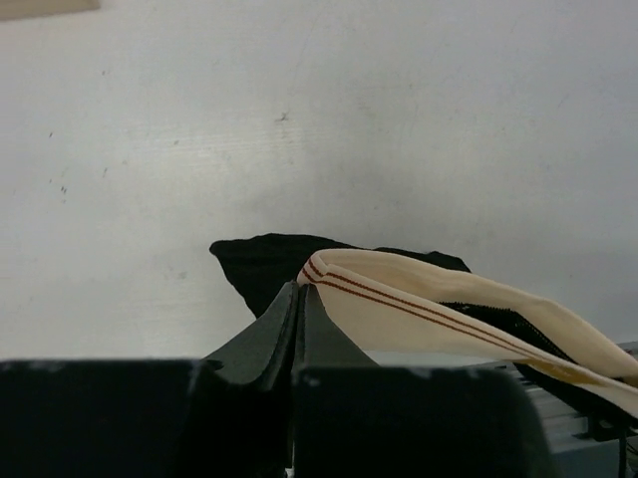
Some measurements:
The spot at x=278, y=66 sits 38.4 centimeters from the camera.
In this image, the depth of the spot at x=88, y=328 is roughly 38.4 centimeters.
In camera coordinates, the spot at x=33, y=254 has a depth of 36.9 centimeters.
